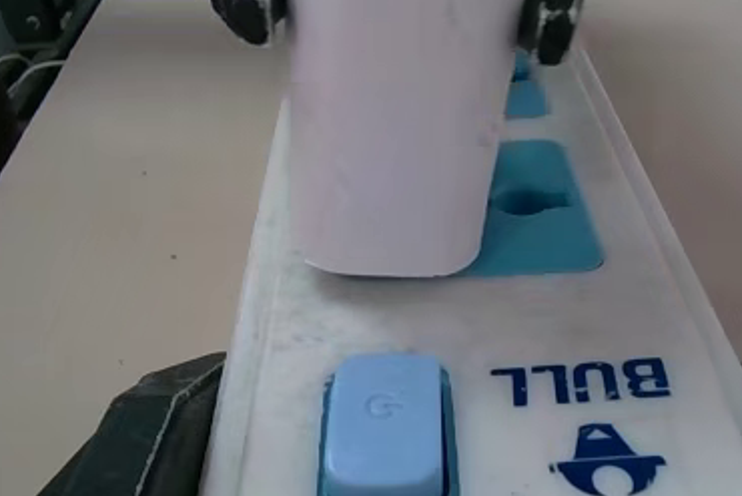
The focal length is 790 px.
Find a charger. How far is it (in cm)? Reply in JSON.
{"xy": [398, 47], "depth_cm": 7.4}
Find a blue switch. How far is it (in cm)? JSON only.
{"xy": [386, 436], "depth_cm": 7.2}
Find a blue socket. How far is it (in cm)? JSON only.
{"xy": [544, 207], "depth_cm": 10.6}
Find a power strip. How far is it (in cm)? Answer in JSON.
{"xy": [680, 488], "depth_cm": 7.1}
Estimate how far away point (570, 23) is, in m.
0.077
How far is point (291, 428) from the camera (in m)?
0.077
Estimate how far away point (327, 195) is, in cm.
8.6
